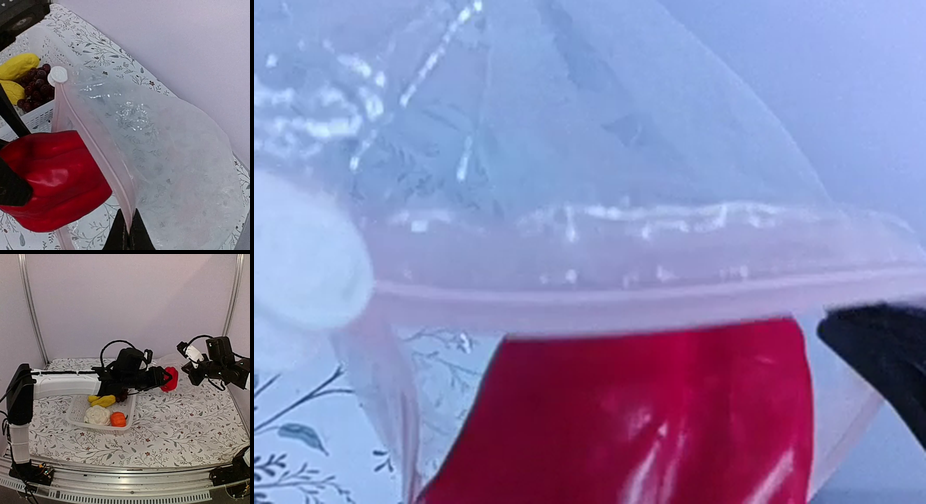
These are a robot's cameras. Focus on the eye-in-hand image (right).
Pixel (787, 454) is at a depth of 8.0 cm.
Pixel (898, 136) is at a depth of 47.4 cm.
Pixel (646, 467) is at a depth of 7.5 cm.
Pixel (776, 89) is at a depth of 53.0 cm.
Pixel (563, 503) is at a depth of 7.2 cm.
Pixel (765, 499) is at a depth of 7.6 cm.
